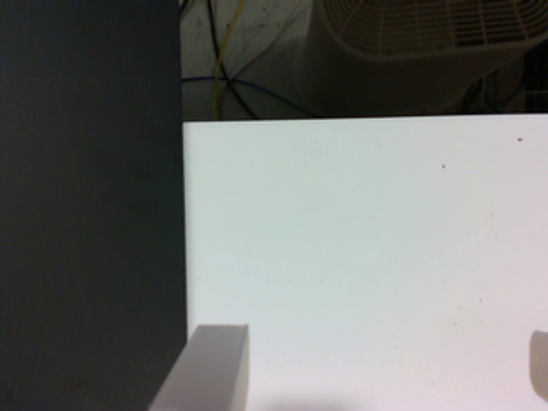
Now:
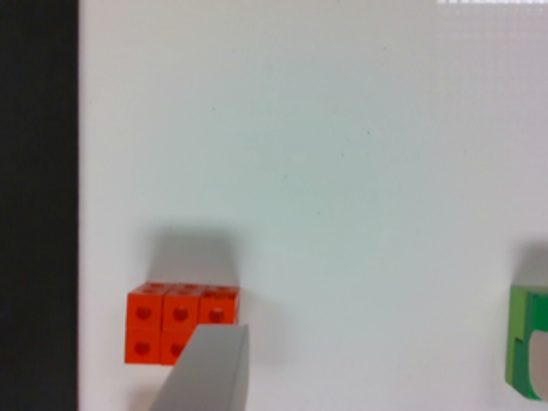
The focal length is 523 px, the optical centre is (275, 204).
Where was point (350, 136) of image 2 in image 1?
[459, 306]
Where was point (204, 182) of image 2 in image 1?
[312, 357]
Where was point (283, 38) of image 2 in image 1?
[387, 211]
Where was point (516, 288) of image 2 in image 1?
out of view
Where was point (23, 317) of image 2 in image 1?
out of view
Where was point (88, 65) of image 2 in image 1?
[193, 245]
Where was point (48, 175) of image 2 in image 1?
[155, 358]
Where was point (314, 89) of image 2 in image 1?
[420, 260]
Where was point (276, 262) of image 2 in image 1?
out of view
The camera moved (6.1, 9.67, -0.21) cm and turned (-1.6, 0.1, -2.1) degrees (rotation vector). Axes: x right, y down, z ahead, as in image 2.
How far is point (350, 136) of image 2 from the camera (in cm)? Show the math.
In image 1: (459, 306)
Lens distortion: small
Corrected for the turn = (459, 306) rotated by (1.6, -0.1, 2.1) degrees = (453, 297)
Shift in y = 297 - 136 = 161 px
Pixels from centre = 297 - 204 = 93 px
Depth = (focal length * move down - pixels from centre * move ahead) / shift = (523 * 9.67 - 93 * (-0.21)) / 161 = (5057.41 - (-19.53)) / 161 = 5076.94 / 161 = 31.5 cm
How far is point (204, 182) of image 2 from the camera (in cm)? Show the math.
In image 1: (312, 357)
Lens distortion: small
Corrected for the turn = (312, 357) rotated by (1.6, -0.1, 2.1) degrees = (305, 342)
Shift in y = 342 - 182 = 160 px
Pixels from centre = 342 - 204 = 138 px
Depth = (focal length * move down - pixels from centre * move ahead) / shift = (523 * 9.67 - 138 * (-0.21)) / 160 = (5057.41 - (-28.98)) / 160 = 5086.39 / 160 = 31.8 cm
